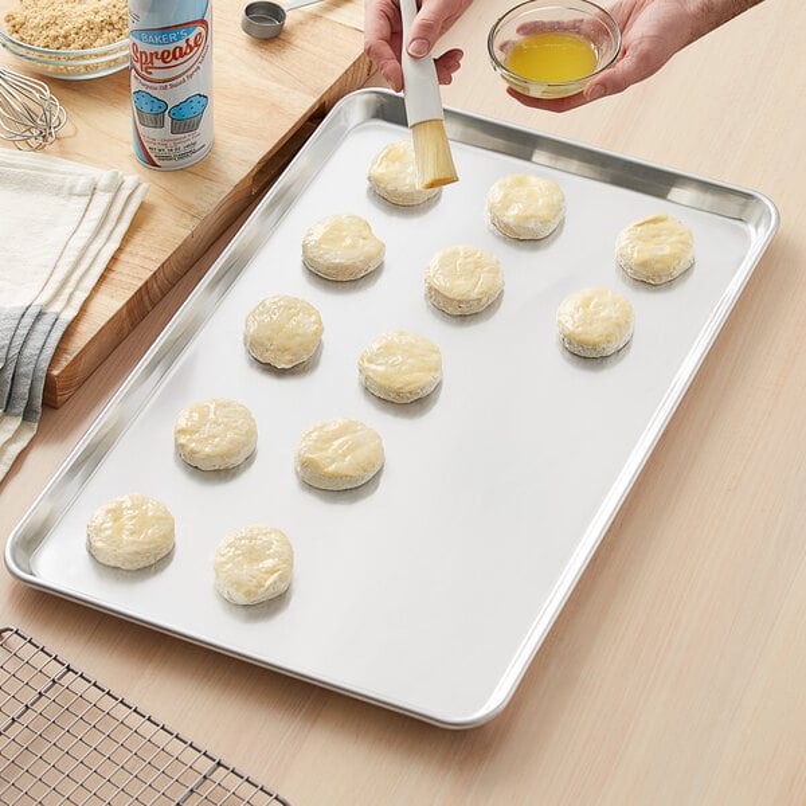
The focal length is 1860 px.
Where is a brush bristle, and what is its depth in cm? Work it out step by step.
Location: (433, 155)
Edges: (426, 121), (438, 186)
Size in pixels = √((438 − 426)² + (186 − 121)²) = 66 px
Actual size ≈ 4.8 cm
Distance from the camera = focal length × actual size / size in pixels = 1860 × 4.8 / 66 = 135.3 cm
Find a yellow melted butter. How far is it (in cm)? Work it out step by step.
Location: (551, 57)
Edges: (507, 57), (595, 57)
Size in pixels = 595 − 507 = 88 px
Actual size ≈ 6.8 cm
Distance from the camera = focal length × actual size / size in pixels = 1860 × 6.8 / 88 = 143.7 cm
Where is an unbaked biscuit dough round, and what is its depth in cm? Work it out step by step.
Location: (130, 532)
Edges: (87, 540), (173, 524)
Size in pixels = √((173 − 87)² + (540 − 524)²) = 87 px
Actual size ≈ 6.2 cm
Distance from the camera = focal length × actual size / size in pixels = 1860 × 6.2 / 87 = 132.6 cm
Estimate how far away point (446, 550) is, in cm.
134.0
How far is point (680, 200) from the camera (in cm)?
157.6
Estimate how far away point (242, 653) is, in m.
1.26
